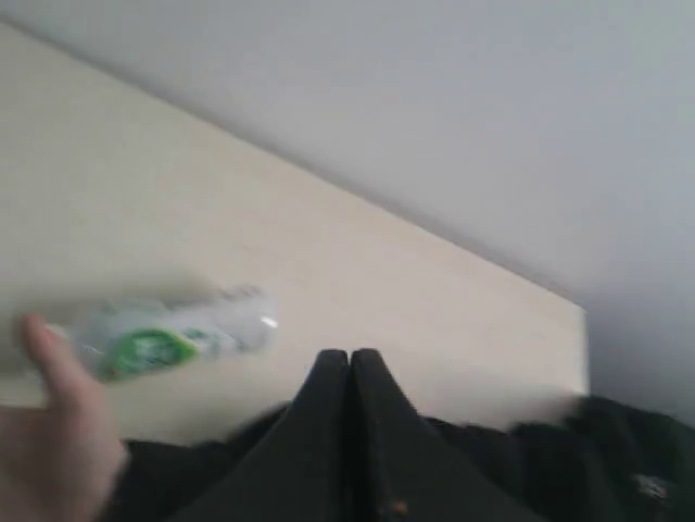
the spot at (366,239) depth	63.5 centimetres
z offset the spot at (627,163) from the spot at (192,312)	14.0 centimetres
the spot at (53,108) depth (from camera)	54.3 centimetres
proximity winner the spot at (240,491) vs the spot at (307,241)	The spot at (240,491)
